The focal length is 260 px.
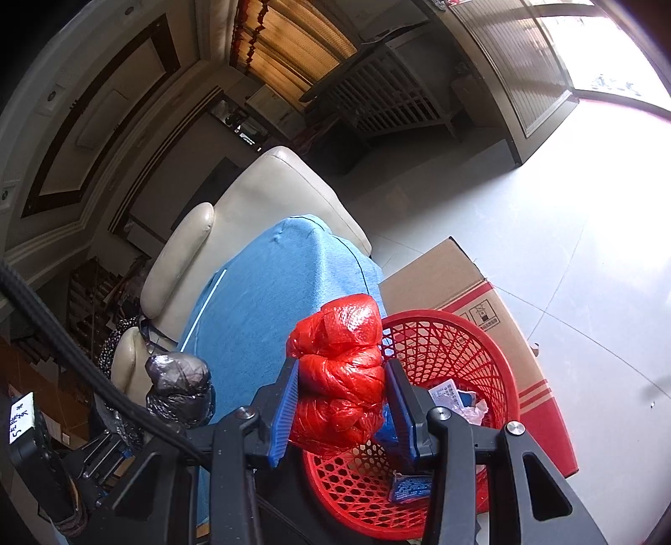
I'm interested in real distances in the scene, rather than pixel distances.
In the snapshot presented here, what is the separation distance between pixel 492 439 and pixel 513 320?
1.079 feet

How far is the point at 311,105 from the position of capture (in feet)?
10.305

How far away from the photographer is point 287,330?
350 mm

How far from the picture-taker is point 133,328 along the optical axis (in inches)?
39.67

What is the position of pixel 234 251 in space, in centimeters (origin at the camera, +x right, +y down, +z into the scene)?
(-40.8, -17.2, 93.4)

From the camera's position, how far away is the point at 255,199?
2.870 ft

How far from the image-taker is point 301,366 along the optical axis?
11.0 centimetres

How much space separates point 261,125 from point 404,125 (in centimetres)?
354.1

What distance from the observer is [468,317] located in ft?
1.221

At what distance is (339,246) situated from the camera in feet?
1.492

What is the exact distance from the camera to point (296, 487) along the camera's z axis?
10.24 inches

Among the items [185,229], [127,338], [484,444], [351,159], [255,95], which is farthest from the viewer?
[255,95]

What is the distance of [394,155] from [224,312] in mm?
2023

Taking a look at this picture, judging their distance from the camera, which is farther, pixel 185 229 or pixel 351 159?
pixel 351 159

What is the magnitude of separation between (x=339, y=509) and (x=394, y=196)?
1.731 metres

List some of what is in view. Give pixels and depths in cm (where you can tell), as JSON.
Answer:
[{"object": "balled-up red plastic bag", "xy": [340, 372], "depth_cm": 10.3}, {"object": "cardboard box", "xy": [469, 285], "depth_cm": 39.7}, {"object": "red mesh basket", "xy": [453, 351]}, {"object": "black bag", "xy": [178, 390], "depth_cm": 15.6}]

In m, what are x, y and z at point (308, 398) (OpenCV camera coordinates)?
(-0.014, 0.045, 0.106)

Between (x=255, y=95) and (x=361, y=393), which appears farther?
(x=255, y=95)
